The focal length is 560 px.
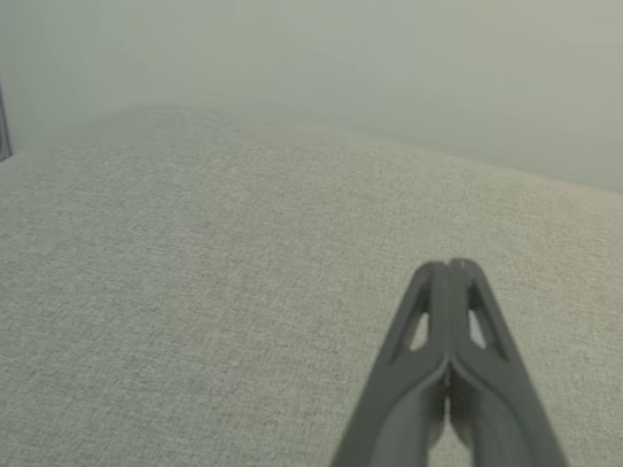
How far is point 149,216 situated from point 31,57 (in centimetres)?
65.2

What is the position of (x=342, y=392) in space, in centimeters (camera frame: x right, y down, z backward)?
(1.4, 7.1, -24.8)

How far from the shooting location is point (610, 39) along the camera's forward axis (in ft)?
2.181

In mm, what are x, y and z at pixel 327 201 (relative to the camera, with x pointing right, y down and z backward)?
(12, -22, -384)

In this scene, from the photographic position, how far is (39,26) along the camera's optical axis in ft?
2.798

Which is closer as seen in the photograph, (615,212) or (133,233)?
(133,233)

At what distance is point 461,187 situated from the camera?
1.404ft

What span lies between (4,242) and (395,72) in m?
0.555

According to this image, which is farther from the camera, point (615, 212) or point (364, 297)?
point (615, 212)

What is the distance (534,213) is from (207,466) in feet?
0.962

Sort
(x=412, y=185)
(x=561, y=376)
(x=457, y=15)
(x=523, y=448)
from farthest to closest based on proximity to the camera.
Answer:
(x=457, y=15) > (x=412, y=185) > (x=561, y=376) > (x=523, y=448)

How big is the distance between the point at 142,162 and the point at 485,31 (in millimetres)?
490

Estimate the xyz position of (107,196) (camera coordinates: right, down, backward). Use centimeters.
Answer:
(-12.4, -2.2, -37.6)

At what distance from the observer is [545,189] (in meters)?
0.454

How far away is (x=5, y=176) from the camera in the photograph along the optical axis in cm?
41.0

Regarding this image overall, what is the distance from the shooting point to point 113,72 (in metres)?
0.862

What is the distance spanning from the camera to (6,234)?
1.111ft

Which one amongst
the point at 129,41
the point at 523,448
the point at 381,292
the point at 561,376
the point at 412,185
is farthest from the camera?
the point at 129,41

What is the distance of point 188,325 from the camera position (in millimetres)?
278

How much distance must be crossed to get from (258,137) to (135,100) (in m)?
0.459

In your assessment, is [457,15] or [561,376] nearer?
[561,376]

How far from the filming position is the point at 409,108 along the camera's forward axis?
30.60 inches

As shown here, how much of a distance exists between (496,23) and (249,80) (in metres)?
0.346
